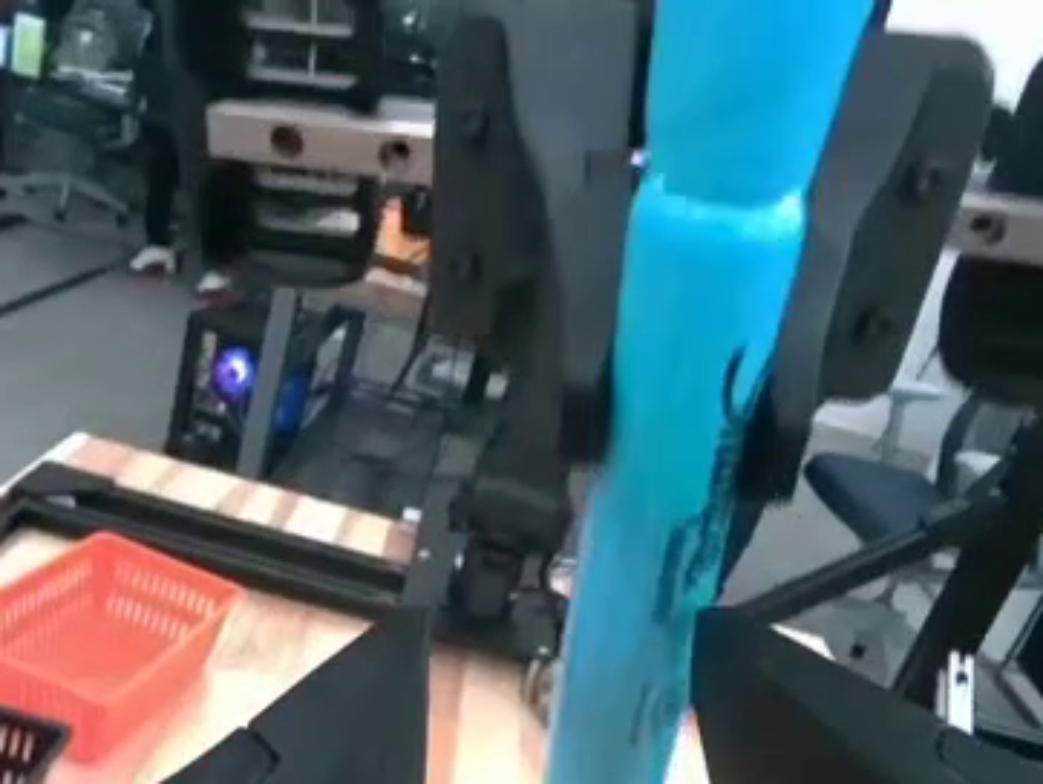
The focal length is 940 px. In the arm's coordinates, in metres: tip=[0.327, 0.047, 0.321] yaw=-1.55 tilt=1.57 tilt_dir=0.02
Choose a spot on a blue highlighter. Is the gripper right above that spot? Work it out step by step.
Blue highlighter: at (756, 27)
Spot straight below the gripper: (570, 656)
Offset right in the image ≈ -0.001 m
Offset up in the image ≈ -0.008 m, ignoring height (the point only appears above the landing spot because of the viewpoint)
Image right, in the arm's axes = (cos(yaw), sin(yaw)) = (cos(-1.55), sin(-1.55)) = (0.021, -1.000)
Image up, in the arm's axes = (-sin(yaw), cos(yaw)) = (1.000, 0.021)
Move = offset right × image right + offset up × image up = -0.001 × (0.021, -1.000) + (-0.008) × (1.000, 0.021) = (-0.008, 0.001) m
New position = tip + move = (0.327, 0.047) + (-0.008, 0.001) = (0.319, 0.048) m
Distance to move = √((-0.008)² + 0.001²) = 0.008 m
Lined up (within 0.02 m)? 0.008 < 0.02, so yes
